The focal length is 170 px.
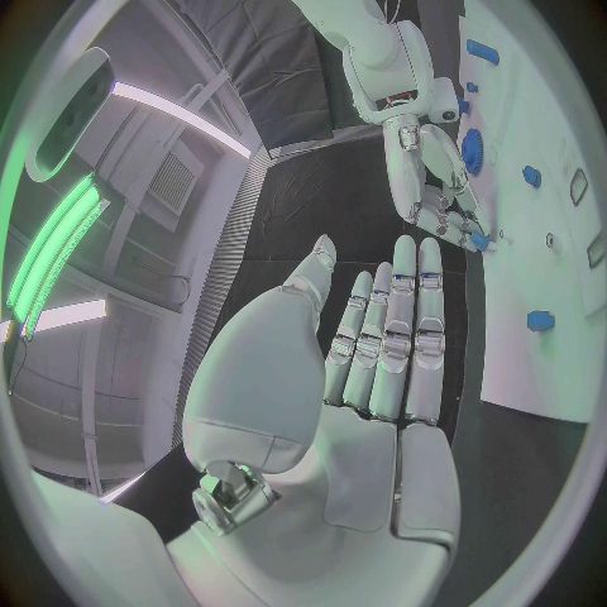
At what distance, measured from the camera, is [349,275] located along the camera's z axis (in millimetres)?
741

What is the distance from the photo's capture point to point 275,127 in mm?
1015

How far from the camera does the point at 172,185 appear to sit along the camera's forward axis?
1.404 metres

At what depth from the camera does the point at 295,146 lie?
1.213 metres

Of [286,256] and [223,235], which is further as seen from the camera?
[223,235]

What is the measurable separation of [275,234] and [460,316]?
103.1 centimetres

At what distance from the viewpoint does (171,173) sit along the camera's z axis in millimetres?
1359

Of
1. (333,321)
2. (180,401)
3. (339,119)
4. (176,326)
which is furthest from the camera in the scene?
(176,326)

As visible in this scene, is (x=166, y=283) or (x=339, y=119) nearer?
(x=339, y=119)

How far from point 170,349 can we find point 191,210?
126.7cm

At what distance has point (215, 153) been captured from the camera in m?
1.668

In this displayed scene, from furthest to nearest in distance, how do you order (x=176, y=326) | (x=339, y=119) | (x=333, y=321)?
(x=176, y=326)
(x=339, y=119)
(x=333, y=321)

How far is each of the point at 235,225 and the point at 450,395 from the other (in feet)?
5.365

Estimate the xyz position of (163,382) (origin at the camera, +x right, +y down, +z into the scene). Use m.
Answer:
(-1.452, 0.631, 1.328)

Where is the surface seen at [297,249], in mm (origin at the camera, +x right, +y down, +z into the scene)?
(-49, -243, 924)

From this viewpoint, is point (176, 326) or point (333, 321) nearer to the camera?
point (333, 321)

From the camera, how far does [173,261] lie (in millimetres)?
1559

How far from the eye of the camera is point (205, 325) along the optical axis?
1244 millimetres

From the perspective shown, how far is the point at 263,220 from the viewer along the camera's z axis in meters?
1.144

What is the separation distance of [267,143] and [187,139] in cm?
125.3

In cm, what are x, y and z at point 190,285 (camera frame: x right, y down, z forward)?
(-117.5, -16.2, 150.6)

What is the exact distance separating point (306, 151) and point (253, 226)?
624 mm

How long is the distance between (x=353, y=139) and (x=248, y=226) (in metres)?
0.909
